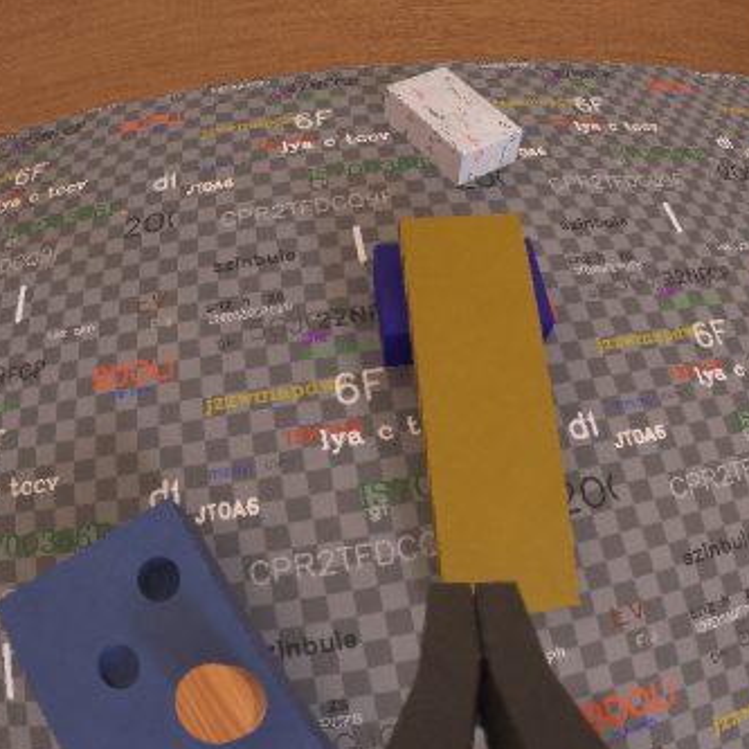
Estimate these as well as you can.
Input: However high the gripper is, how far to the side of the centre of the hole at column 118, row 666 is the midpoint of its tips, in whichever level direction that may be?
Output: 4.6 inches
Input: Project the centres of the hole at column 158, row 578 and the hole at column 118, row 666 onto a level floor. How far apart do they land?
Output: 1.5 inches
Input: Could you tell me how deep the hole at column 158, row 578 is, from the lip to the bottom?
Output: 0.5 inches
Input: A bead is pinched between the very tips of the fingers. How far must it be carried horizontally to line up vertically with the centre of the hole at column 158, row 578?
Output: 4.1 inches
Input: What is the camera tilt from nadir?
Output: 28°
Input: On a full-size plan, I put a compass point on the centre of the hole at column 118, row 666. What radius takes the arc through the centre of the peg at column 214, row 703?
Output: 1.8 inches
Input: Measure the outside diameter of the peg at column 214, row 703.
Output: 1.1 inches
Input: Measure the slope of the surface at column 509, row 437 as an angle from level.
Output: 14°
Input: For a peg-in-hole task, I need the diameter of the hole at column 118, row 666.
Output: 0.7 inches
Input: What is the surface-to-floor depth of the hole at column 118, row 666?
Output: 0.3 inches
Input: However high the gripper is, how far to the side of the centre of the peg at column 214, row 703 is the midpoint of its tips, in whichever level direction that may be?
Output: 3.0 inches
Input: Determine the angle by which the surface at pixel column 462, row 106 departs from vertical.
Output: 90°
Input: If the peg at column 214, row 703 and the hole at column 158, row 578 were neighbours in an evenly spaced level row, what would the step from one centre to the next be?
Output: 2.1 inches
